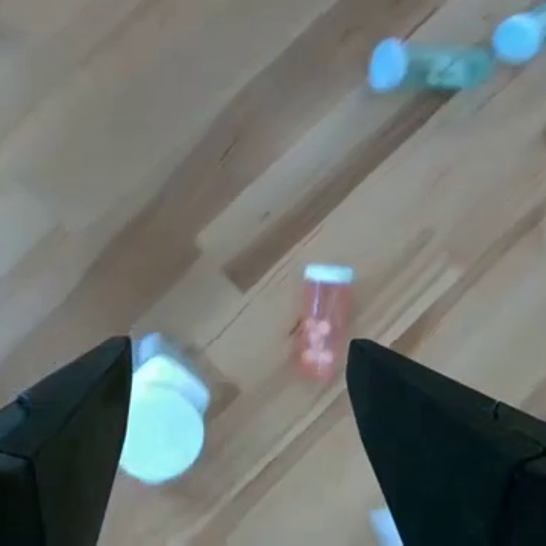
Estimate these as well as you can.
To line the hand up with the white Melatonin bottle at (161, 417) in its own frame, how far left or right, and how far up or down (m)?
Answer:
0.03 meters to the left, 0.07 meters down
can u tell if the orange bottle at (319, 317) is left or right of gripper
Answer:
right
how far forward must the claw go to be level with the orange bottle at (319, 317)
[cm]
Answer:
17 centimeters
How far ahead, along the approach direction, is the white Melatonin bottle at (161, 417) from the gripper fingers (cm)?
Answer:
7 centimeters
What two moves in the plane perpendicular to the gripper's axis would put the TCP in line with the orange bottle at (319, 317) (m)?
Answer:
0.06 meters to the right, 0.07 meters down
